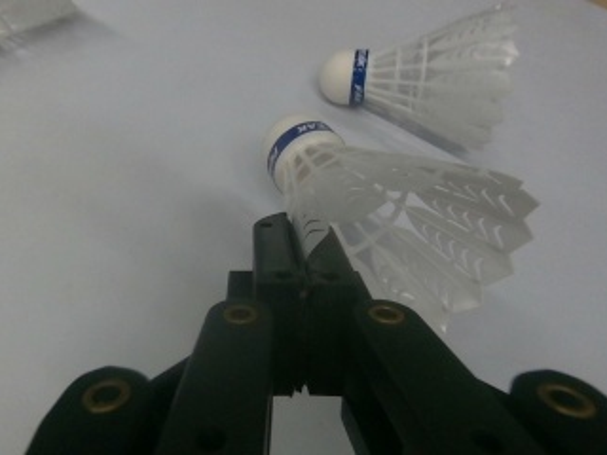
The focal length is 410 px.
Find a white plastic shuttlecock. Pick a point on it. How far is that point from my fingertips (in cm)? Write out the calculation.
Where the fingertips would meet: at (280, 250), depth ~ 11.2 cm
White plastic shuttlecock: at (423, 213), depth ~ 12.8 cm
Ahead = object depth - fingertip depth = 12.8 - 11.2 = 1.6 cm
Right of the fingertips ~ 4.6 cm
Down from the fingertips ~ -1.1 cm
Distance = sqrt(ahead**2 + right**2 + down**2) = sqrt(1.6**2 + 4.6**2 + (-1.1)**2) = 5.0 cm
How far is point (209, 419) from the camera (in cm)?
5.1
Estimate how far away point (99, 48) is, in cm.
21.3
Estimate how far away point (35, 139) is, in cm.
18.5
